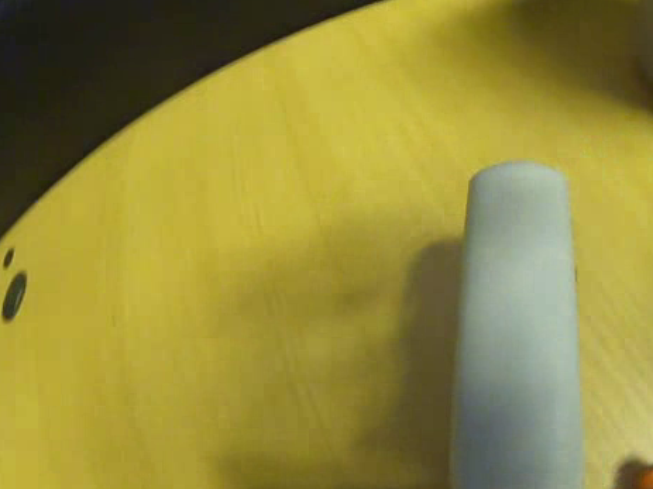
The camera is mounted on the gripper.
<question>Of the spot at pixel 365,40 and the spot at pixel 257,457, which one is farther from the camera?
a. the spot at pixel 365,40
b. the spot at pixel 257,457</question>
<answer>a</answer>
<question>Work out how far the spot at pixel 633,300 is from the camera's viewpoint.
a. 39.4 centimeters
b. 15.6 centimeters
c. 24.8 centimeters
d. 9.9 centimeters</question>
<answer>b</answer>
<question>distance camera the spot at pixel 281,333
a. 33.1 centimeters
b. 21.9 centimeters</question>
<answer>b</answer>
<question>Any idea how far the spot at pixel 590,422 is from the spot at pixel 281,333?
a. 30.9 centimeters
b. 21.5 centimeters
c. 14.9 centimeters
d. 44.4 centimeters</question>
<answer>c</answer>
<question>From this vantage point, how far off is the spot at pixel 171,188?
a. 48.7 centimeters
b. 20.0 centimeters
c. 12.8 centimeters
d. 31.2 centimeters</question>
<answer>d</answer>
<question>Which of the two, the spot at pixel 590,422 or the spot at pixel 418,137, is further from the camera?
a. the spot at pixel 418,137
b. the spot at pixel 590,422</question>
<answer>a</answer>
